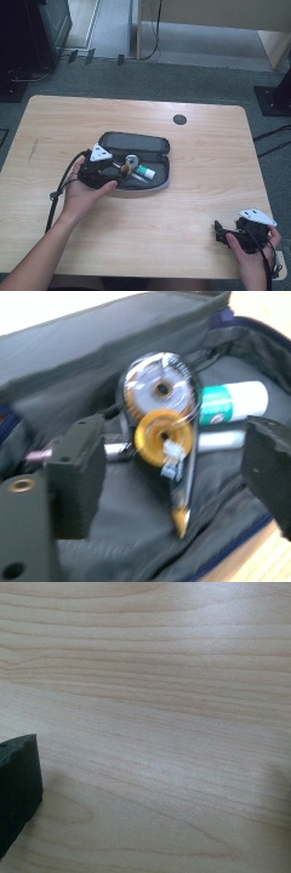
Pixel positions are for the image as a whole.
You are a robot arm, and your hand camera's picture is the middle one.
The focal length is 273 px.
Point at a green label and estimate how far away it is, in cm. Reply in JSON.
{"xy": [215, 404], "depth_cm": 17.5}
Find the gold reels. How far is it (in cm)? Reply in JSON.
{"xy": [165, 418], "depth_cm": 14.5}
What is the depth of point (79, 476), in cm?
7.2
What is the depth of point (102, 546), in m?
0.13
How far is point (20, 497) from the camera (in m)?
0.07
